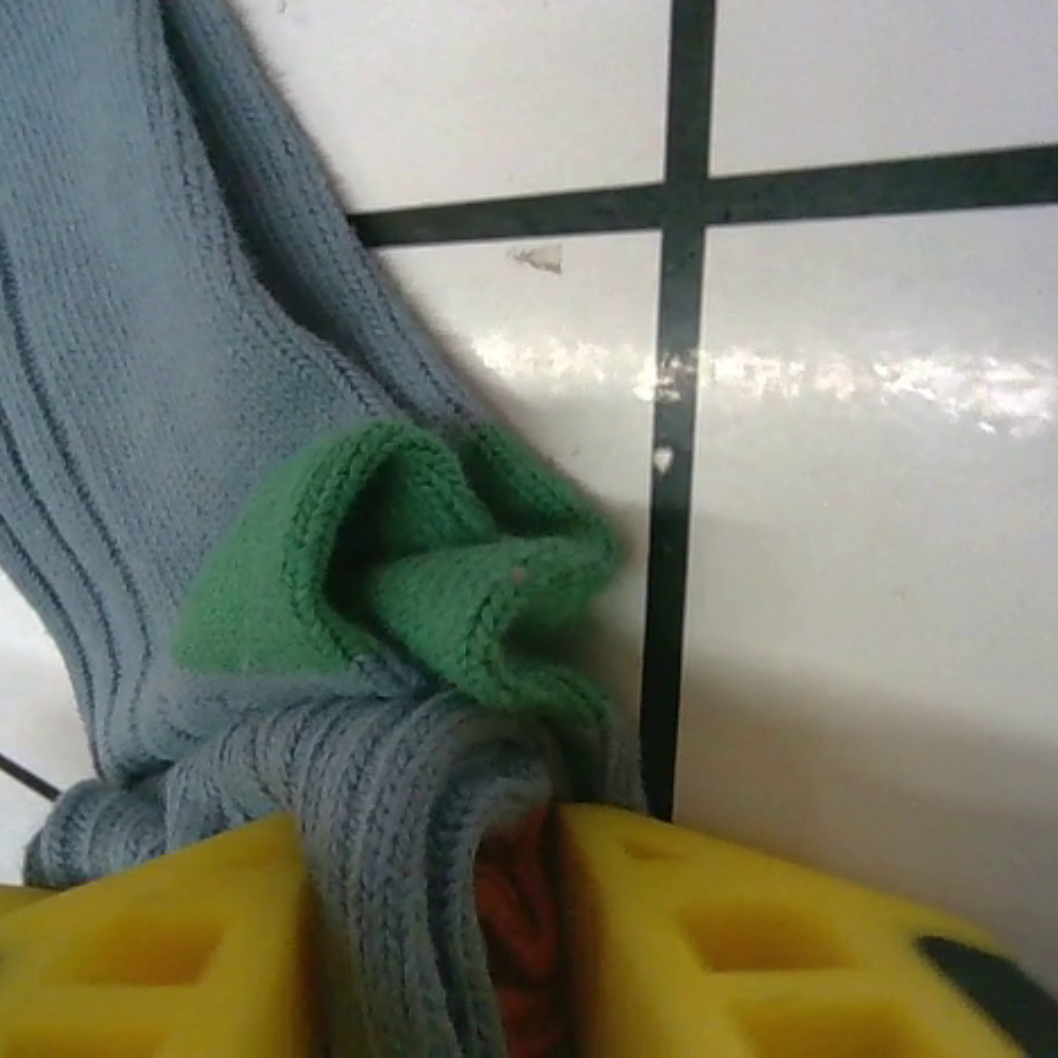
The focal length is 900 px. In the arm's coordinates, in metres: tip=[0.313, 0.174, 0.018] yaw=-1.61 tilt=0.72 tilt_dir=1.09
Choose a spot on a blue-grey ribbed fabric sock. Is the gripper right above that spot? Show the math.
Blue-grey ribbed fabric sock: at (120, 299)
Going straight down, the gripper lands at: (509, 811)
Error right in the image ~ -0.054 m
Error up in the image ~ 0.059 m
Image right, in the arm's axes = (cos(yaw), sin(yaw)) = (cos(-1.61), sin(-1.61)) = (-0.039, -0.999)
Image up, in the arm's axes = (-sin(yaw), cos(yaw)) = (0.999, -0.039)
Move = error right * image right + error up * image up = -0.054 * (-0.039, -0.999) + 0.059 * (0.999, -0.039) = (0.061, 0.052) m
New position = tip + move = (0.313, 0.174) + (0.061, 0.052) = (0.374, 0.226) m
Distance to move = sqrt(0.061**2 + 0.052**2) = 0.080 m
Lined up (within 0.02 m)? 0.080 >= 0.02, so no
